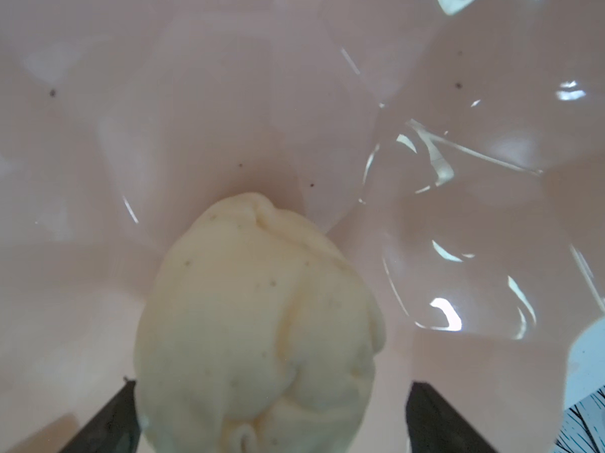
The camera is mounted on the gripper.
Q: To place the peach dish located at (65, 100) at the cream fruit located at (257, 361), which direction across the image would it travel, left or right?
A: right
Q: Quick one: down or up in the image to get the gripper lined up with the peach dish located at (65, 100)?
A: up
Q: Which vertical direction in the image leads the gripper away from the cream fruit located at (257, 361)?
A: down
